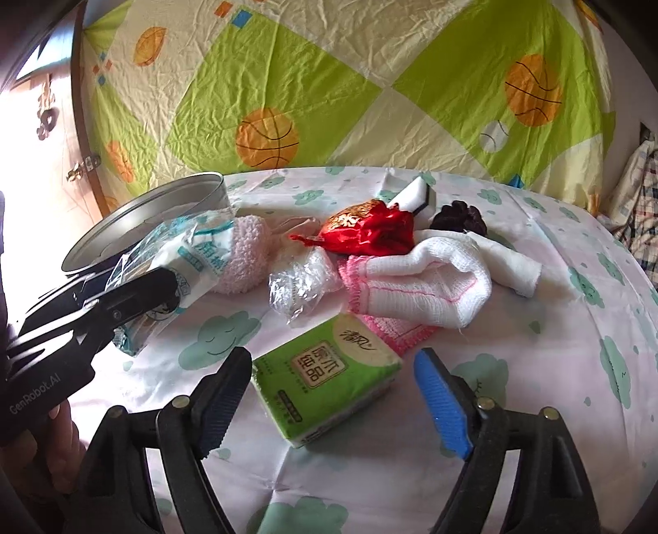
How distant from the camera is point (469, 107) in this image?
32.9 cm

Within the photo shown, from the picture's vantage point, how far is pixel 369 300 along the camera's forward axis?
14.2 cm

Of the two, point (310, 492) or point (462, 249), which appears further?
point (462, 249)

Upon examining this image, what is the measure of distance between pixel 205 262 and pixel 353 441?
12.3 cm

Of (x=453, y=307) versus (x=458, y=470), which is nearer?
(x=458, y=470)

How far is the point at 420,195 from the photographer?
0.703 feet

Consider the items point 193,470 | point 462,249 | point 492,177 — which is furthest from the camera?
point 492,177

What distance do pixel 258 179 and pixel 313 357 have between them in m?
0.475

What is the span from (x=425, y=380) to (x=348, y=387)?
0.113ft

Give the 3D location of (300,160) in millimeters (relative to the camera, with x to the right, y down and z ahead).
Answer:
(-68, -261, 492)

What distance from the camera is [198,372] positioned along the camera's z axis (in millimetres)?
147

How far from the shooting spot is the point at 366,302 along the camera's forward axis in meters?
0.142

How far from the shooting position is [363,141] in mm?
437

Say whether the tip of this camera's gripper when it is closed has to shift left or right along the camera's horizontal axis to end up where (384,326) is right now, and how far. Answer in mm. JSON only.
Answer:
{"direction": "right", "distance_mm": 32}

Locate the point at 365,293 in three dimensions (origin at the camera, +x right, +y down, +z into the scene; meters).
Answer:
(0.019, 0.006, 0.144)

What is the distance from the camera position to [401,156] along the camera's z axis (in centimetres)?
44.2

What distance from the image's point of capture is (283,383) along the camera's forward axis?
0.109m

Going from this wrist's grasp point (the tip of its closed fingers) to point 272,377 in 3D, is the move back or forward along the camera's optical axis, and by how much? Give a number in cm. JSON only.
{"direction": "back", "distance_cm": 1.8}

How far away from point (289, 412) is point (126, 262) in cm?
11.3

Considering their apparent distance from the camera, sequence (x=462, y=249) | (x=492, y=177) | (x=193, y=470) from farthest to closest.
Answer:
(x=492, y=177) > (x=462, y=249) > (x=193, y=470)

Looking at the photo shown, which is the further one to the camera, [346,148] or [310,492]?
[346,148]

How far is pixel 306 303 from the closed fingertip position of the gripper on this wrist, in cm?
6.0

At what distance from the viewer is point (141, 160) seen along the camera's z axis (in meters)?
0.524

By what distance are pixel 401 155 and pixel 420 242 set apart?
379 millimetres

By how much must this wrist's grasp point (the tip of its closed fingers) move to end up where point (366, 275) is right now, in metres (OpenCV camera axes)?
(0.020, -0.041, 0.025)

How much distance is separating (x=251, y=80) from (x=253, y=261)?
1.403 feet

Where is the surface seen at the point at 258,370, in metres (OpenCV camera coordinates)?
(-0.036, 0.043, 0.115)
